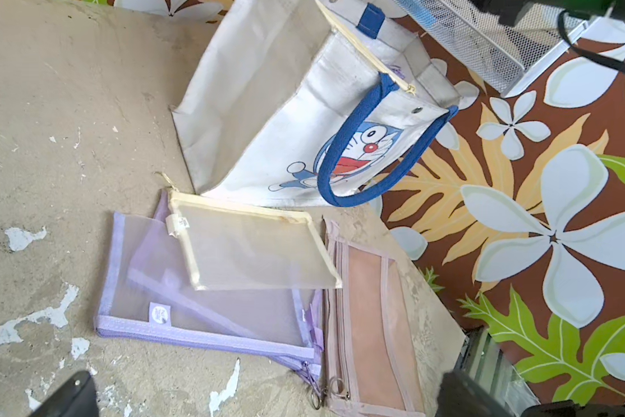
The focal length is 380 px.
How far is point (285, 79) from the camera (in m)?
0.38
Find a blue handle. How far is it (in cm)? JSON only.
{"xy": [386, 85], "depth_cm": 35.5}
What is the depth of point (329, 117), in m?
0.40
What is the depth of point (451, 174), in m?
0.67
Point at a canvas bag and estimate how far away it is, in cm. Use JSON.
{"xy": [299, 90], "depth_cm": 36.3}
